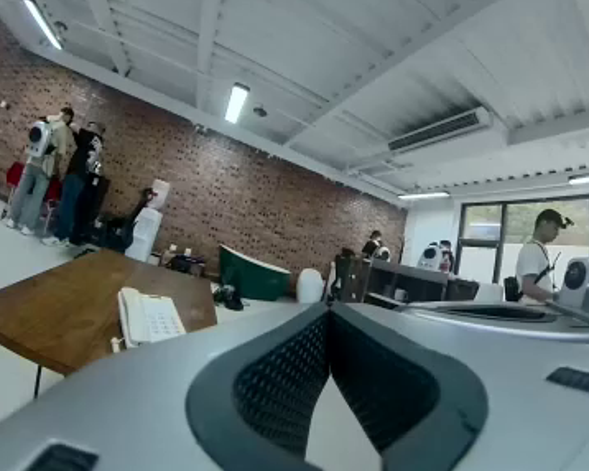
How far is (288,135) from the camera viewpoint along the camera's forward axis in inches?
163.91

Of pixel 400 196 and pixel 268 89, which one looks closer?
pixel 268 89

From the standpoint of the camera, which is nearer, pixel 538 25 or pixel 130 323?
pixel 130 323

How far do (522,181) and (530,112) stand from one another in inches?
79.23

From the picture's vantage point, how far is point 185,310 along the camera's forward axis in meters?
0.91

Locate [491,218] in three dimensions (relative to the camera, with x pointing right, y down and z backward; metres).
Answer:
(3.730, -0.145, -3.896)

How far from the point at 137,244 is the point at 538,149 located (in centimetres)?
566.9

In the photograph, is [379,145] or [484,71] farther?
[379,145]

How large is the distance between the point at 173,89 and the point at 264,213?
264.6 cm

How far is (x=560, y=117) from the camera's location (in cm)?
153.4

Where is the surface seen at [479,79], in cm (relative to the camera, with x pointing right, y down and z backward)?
(171.9, -138.0, -159.4)

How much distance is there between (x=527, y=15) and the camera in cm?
79.3

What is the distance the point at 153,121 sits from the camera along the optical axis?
3616 millimetres

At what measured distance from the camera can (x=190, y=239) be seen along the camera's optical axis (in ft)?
13.19

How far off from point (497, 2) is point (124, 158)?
15.971 feet

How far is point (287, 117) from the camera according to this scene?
140.14 inches

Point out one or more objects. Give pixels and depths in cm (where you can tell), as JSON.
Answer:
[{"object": "table", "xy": [58, 312]}, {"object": "phone", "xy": [150, 318], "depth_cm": 63.2}]

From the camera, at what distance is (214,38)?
7.097 ft
